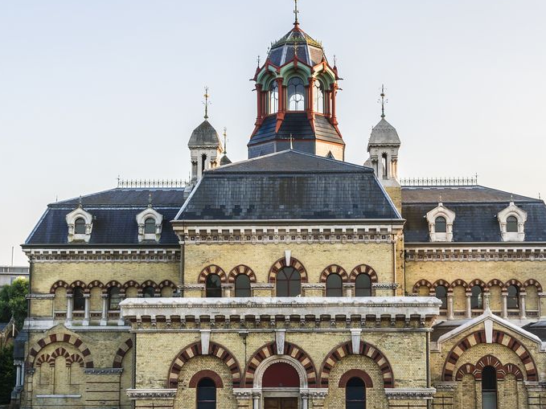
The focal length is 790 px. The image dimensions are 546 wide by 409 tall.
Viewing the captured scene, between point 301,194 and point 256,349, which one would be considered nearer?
point 256,349

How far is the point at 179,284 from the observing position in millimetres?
41820

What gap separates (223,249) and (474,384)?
13.5m

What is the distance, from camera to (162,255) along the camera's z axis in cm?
4609

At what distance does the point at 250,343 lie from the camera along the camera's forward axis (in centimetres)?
2986

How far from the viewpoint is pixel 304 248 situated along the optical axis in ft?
127

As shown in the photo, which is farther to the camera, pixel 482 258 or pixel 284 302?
pixel 482 258

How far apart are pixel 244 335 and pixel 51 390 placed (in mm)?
20480

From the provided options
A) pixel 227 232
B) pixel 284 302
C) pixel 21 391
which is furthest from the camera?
pixel 21 391

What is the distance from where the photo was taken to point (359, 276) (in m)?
38.6

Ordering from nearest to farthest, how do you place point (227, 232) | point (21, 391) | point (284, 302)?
1. point (284, 302)
2. point (227, 232)
3. point (21, 391)

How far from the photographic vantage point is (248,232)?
3873cm

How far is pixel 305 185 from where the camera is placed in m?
40.0

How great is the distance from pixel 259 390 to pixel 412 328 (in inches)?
246

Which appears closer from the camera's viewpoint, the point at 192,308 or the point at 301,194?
the point at 192,308

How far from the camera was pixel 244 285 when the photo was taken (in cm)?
3897

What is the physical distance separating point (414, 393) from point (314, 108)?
86.4ft

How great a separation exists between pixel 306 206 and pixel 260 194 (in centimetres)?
248

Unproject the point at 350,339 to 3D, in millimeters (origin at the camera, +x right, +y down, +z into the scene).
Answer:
(2933, 5131, 29786)

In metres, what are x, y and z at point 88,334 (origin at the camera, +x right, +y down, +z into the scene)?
(-10.71, 7.55, 45.84)

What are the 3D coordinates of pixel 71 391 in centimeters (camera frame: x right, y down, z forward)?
(-1160, 1082, 4569)

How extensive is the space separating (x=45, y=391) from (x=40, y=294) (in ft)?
18.3

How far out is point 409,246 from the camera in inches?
1778
